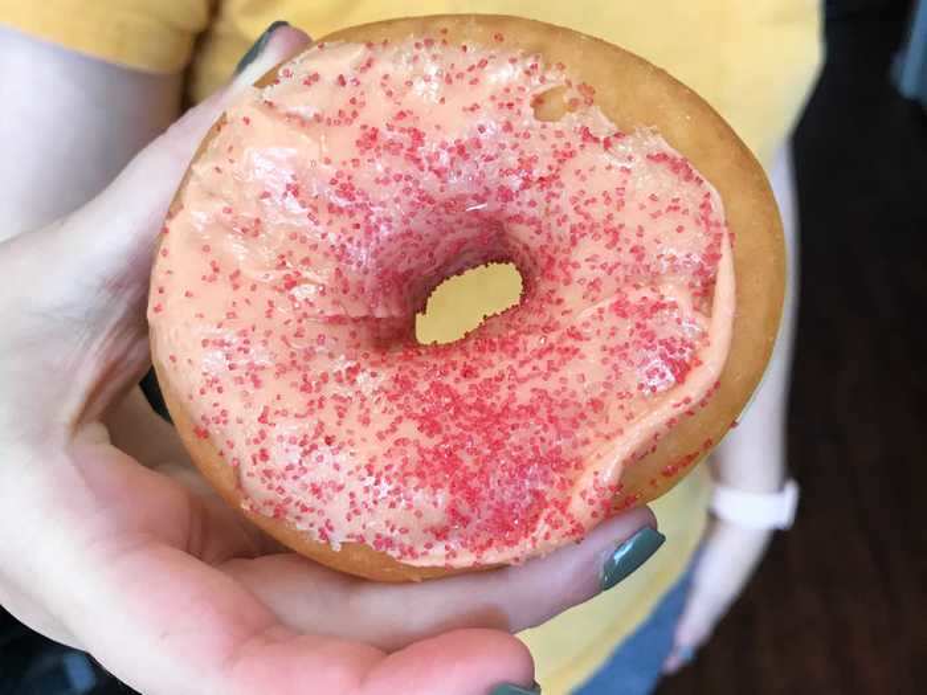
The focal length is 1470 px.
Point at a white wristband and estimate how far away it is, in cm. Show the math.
Pixel: (756, 506)
Edge pixels: (711, 505), (796, 507)
Apparent size = √((796 − 711)² + (507 − 505)²) = 85 px
Physical size ≈ 5.5 cm
Distance = focal length × physical size / apparent size = 1470 × 5.5 / 85 = 95.1 cm
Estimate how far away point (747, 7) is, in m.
0.703
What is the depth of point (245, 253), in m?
0.603
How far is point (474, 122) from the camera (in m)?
0.591
